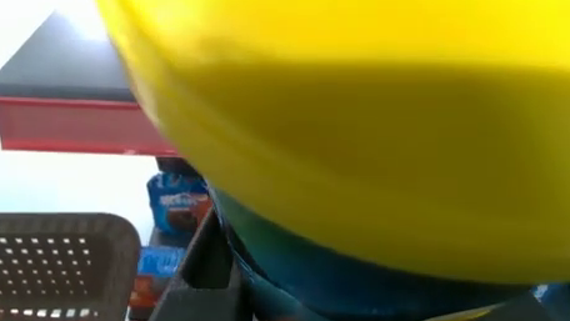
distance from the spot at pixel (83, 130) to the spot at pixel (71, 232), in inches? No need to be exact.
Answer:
Best guess: 3 in.
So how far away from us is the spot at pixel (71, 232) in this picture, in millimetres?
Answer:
The depth is 288 mm.
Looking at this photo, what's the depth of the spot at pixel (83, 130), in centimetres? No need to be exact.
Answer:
I'd say 30 cm.
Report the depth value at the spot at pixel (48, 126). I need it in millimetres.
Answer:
About 297 mm.
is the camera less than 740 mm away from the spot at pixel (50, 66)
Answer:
yes
